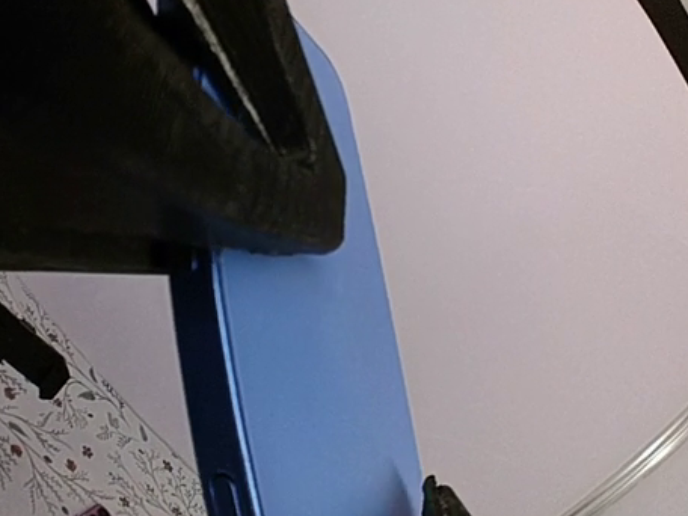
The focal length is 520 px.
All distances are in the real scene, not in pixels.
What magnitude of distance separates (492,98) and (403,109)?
4.75 inches

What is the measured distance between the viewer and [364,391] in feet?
0.326

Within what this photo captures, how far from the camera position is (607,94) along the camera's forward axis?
2.089 ft

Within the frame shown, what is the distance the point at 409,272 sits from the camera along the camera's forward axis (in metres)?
0.666

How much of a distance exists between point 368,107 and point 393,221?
14.7 centimetres

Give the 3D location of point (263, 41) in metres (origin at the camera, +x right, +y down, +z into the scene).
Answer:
(-0.010, -0.026, 0.057)

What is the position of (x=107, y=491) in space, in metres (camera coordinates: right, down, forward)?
(-0.276, 0.273, 0.517)

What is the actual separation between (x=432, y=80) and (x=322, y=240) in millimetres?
603

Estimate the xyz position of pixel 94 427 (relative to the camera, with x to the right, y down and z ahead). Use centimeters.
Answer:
(-31.7, 21.7, 57.8)

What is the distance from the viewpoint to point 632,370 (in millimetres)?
717

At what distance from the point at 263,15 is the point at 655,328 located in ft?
2.739

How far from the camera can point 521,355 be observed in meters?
0.698

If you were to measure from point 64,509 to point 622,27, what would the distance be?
0.932 metres

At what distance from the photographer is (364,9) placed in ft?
1.972

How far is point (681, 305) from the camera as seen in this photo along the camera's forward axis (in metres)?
0.703

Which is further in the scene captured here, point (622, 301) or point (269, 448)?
point (622, 301)

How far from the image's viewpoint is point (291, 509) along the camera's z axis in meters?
0.061

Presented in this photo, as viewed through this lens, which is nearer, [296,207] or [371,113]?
[296,207]

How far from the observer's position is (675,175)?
2.176ft

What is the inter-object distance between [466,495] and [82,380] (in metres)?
0.594

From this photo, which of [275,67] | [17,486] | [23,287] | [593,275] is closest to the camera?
[275,67]

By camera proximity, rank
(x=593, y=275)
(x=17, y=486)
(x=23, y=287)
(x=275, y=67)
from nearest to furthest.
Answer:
(x=275, y=67)
(x=17, y=486)
(x=23, y=287)
(x=593, y=275)
